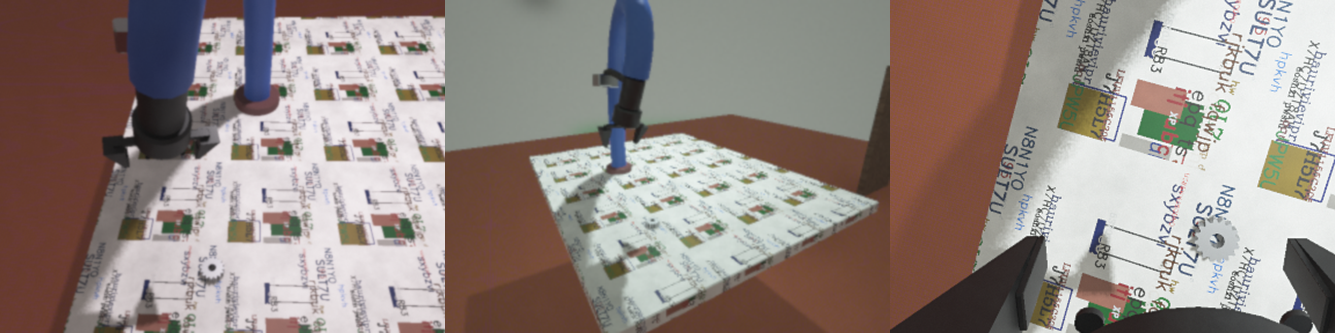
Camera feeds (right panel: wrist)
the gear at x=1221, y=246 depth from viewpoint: 11.5 in
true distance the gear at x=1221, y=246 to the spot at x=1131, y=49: 6.6 in
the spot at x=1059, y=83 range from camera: 12.1 in
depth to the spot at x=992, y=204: 12.9 in
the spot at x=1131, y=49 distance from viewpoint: 11.6 in
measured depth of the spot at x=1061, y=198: 12.5 in
